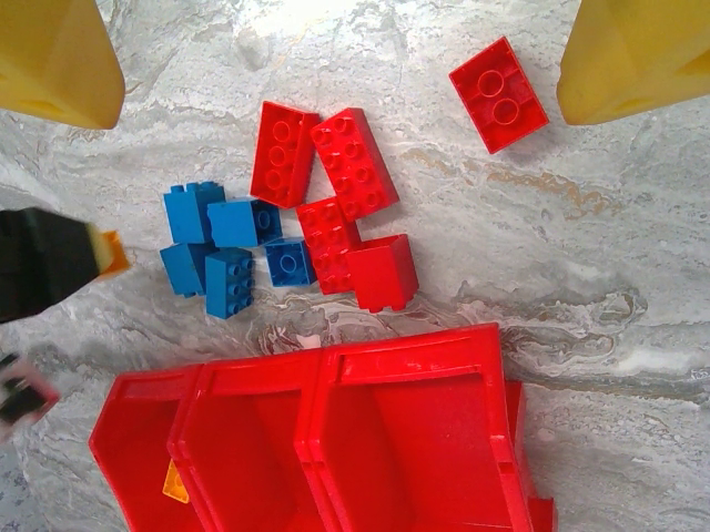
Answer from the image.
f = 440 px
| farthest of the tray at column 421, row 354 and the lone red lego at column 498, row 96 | tray |
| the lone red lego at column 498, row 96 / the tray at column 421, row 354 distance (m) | 0.151 |
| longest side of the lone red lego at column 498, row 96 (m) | 0.047 |
